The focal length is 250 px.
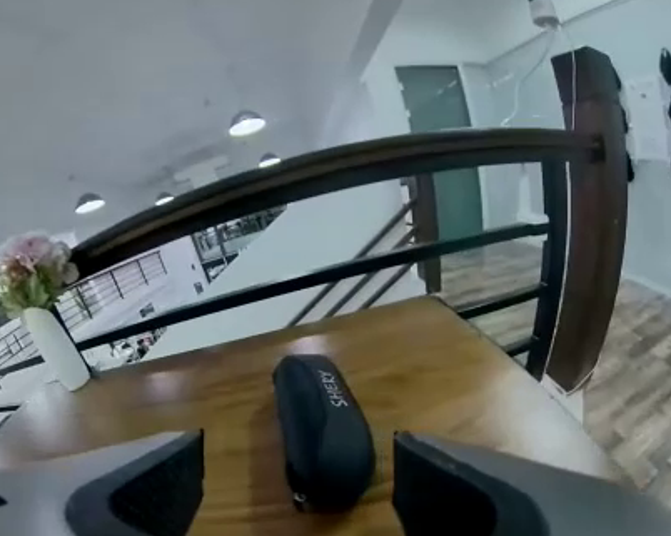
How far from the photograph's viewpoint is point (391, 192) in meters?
1.957

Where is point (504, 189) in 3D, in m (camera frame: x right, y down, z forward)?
(2.062, -0.997, 2.849)

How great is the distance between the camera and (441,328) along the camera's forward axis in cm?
34.4

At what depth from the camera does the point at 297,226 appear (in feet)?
6.388

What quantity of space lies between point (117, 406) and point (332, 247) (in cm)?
174.2

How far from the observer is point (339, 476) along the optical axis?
0.127 metres

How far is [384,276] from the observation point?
6.684 feet

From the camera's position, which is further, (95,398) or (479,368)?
(95,398)

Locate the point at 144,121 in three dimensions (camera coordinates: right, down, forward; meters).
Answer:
(-3.007, -2.577, 3.252)

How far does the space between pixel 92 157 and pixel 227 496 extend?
5619 mm

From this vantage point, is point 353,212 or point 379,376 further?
point 353,212

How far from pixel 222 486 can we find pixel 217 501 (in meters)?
0.015

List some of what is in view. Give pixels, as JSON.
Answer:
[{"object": "black oblong zip-up glasses case", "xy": [322, 421]}]

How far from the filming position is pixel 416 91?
2.685 meters

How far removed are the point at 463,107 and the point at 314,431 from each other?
12.091 feet

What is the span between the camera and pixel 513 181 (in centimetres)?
271.3

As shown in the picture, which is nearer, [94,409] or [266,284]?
[94,409]

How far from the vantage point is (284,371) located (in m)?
0.228
